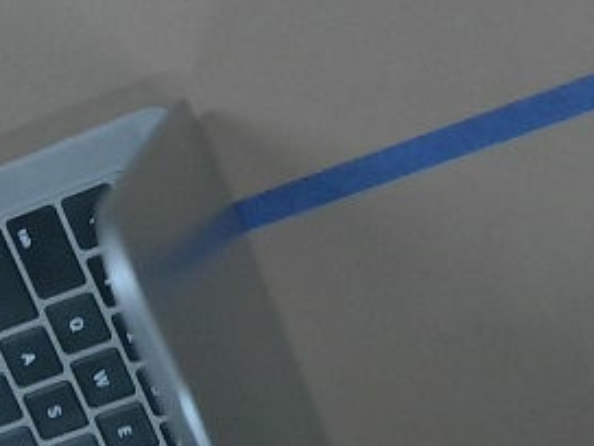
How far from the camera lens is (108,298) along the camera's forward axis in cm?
30.0

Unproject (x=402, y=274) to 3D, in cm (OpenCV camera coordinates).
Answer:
(3.3, 1.6, 31.8)

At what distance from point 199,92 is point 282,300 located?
2.73 inches

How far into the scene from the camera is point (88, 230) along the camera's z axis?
29.7 cm

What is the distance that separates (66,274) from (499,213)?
0.432ft

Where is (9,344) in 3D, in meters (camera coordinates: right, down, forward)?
(-0.087, 0.037, 0.303)

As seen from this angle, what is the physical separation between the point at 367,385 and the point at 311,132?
0.084 metres

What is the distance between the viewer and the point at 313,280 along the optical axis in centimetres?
32.0

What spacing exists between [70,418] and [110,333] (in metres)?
0.030

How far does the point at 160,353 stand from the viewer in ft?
0.617

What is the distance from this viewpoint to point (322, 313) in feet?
1.060

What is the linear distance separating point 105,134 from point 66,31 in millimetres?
39

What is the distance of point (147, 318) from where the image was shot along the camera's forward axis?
18.7 centimetres

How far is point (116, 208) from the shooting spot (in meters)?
0.194

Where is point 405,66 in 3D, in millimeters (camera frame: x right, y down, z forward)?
(32, -46, 305)

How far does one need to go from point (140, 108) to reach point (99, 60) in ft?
0.061

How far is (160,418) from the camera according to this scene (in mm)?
306

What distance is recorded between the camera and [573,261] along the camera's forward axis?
314 mm

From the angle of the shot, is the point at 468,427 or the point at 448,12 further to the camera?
the point at 468,427
